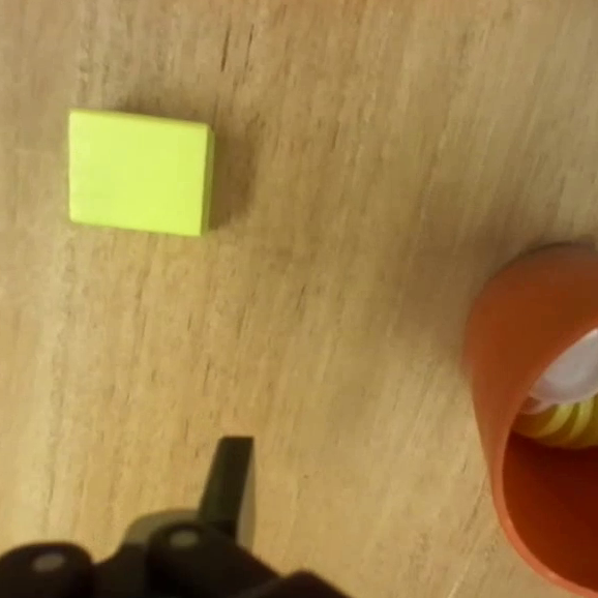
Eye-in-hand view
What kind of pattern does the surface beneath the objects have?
It has a light brown wood grain with small dark streaks.
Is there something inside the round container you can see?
Yes, there is something whitish and something yellow with ridges inside it.
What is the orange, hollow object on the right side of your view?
It looks like an orange cup.
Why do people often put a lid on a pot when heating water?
A lid keeps the heat in, so the water boils faster.
Next, the distance between the orange cup at (516, 310) and the yellow block at (140, 174). Report lengths in inches. No need to be exact.
4
The yellow block at (140, 174) less wide than 0.8 inches? Write 1 for yes and 0 for no.
0
